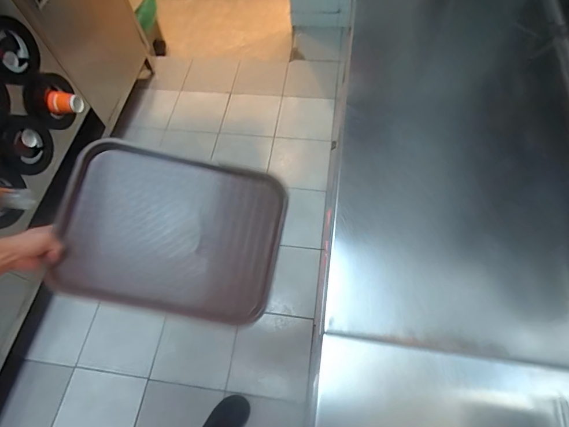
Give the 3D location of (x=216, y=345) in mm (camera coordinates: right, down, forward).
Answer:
(-255, 494, 1312)

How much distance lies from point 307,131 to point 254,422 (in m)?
1.27

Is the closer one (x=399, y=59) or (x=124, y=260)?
(x=124, y=260)

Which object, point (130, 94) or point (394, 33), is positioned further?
point (130, 94)

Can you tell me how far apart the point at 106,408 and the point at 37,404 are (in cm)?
24.5

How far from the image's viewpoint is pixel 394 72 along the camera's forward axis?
1.31 meters

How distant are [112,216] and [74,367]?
3.169 feet

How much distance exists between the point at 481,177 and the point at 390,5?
2.363 feet

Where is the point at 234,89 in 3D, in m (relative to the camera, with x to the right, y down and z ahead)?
(-0.348, -0.859, 2.430)

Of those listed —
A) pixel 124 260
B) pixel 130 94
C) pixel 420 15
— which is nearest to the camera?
pixel 124 260

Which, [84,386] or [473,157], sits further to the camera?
[84,386]

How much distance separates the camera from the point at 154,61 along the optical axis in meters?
1.97

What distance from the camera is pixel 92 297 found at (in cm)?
64.5

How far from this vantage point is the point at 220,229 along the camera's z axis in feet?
2.27

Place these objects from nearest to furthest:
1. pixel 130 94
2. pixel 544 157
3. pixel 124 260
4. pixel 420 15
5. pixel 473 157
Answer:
pixel 124 260, pixel 544 157, pixel 473 157, pixel 420 15, pixel 130 94

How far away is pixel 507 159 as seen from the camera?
2.780 ft

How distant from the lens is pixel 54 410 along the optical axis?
1.25 meters

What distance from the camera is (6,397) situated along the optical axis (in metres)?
1.25

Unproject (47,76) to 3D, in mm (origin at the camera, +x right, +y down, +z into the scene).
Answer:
(-834, -481, 1228)

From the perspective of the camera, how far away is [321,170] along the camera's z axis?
1.58 m

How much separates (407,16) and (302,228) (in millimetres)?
935

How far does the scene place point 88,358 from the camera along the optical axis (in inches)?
51.78

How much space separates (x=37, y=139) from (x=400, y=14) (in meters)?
1.32
